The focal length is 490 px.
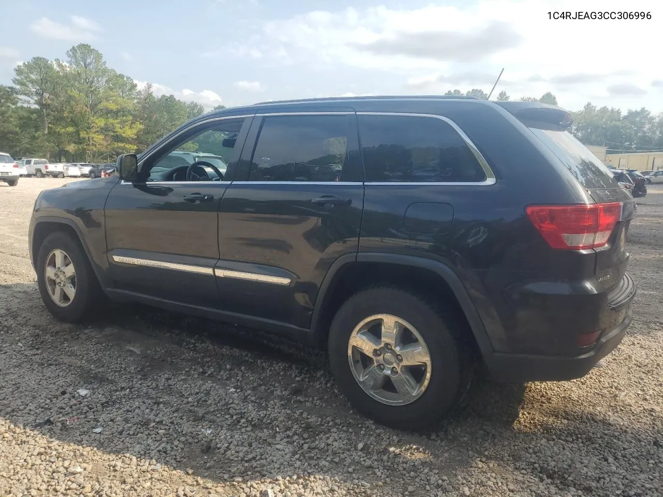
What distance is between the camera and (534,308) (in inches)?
94.6

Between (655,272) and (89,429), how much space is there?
7.21 metres

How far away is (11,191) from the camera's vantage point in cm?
2119

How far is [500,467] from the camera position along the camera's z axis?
2545 mm

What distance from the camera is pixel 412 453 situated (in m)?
2.66

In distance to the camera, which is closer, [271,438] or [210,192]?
[271,438]

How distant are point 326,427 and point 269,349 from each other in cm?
122

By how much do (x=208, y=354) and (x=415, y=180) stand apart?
7.18ft

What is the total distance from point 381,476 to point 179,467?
1022 millimetres

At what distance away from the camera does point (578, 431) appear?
286 cm

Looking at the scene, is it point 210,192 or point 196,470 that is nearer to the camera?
point 196,470

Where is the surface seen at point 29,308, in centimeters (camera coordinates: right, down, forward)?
(-295, 59, 482)

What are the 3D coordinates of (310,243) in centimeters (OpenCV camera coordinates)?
(-13, -3, 301)

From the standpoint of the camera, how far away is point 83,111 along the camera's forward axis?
57.7 meters

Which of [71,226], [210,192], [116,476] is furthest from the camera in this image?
[71,226]

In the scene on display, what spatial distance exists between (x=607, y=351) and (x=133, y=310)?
162 inches

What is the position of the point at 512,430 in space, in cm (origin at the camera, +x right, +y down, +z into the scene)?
(105, 106, 288)

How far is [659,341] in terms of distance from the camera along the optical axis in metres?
4.22

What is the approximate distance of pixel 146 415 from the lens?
2977mm

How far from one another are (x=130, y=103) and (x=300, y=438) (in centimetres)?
6797

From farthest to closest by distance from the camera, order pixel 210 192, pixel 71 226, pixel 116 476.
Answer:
1. pixel 71 226
2. pixel 210 192
3. pixel 116 476

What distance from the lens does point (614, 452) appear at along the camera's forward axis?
8.72 feet
